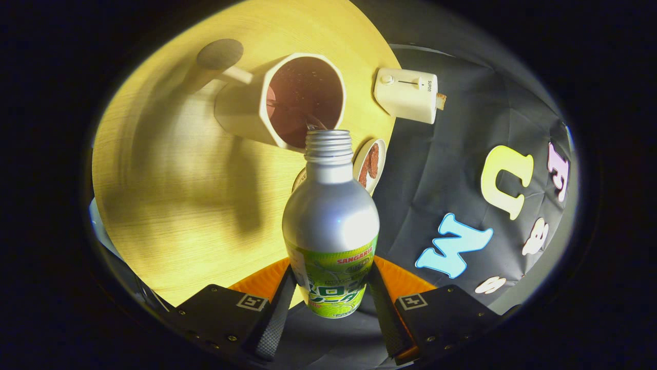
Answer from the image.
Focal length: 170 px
1. 10 cm — is the surface at (336, 151) closer than that to the camera? Write 1 for yes and 0 for no.
1
2. how far is it the small round dish at (370, 164) to the surface at (371, 279)
37.1 cm
3. camera to the green label at (334, 277) distance pls
9.4 cm
4. depth from camera for the small round dish at (370, 164)
43.9 cm
5. How much farther than the surface at (280, 266) is the cream box-shaped appliance at (408, 95) from the camera?
17.9 cm
6. Looking at this photo, is the surface at (371, 279) or the surface at (312, 258) farther from where the picture was taken?
the surface at (371, 279)
7. Give me the range from the camera to the surface at (236, 280).
20.9 cm
8. I'm wondering how far the surface at (267, 274) is from the surface at (336, 151).
10.9 cm
